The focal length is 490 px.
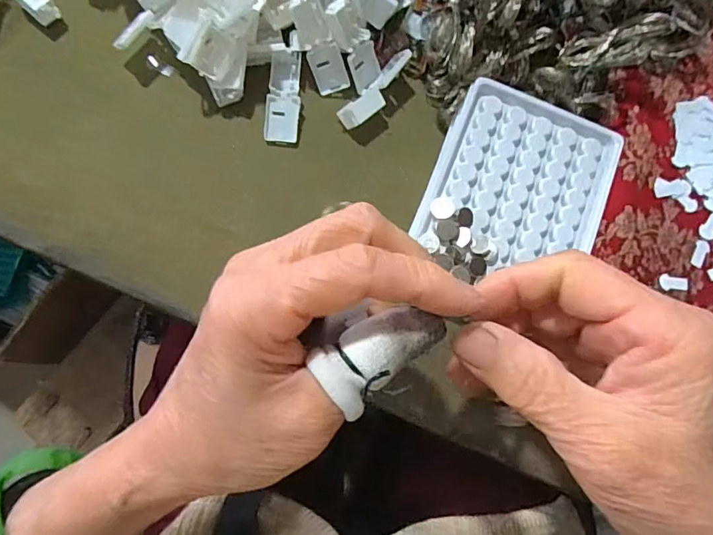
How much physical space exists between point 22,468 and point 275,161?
0.206 meters

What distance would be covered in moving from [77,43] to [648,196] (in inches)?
14.29

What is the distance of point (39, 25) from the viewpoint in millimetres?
283

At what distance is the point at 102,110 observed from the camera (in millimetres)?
277

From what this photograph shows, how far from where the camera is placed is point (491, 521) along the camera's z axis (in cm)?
32.2

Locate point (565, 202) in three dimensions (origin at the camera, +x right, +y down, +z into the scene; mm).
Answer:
(119, -37, 293)

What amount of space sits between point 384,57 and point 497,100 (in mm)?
74

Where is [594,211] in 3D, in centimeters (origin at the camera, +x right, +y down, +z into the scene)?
(13.5, -3.2, 29.2)

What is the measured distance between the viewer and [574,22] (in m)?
0.307

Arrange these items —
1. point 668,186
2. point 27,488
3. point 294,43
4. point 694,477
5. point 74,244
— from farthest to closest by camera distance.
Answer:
point 668,186, point 294,43, point 74,244, point 27,488, point 694,477

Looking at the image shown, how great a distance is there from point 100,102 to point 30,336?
511mm

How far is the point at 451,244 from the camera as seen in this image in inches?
10.68

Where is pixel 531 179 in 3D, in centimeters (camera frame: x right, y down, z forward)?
(10.0, -5.1, 29.2)

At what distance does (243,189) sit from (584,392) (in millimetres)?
206

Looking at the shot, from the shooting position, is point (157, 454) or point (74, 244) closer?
point (157, 454)

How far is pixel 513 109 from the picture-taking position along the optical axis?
29.9 centimetres

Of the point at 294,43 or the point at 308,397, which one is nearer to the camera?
the point at 308,397

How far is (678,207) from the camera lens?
0.318 metres

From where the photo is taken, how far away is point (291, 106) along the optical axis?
11.49 inches

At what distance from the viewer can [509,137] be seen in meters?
0.296

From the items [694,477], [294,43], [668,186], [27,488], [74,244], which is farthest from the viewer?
[668,186]

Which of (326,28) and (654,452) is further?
(326,28)

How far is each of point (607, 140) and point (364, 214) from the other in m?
0.199
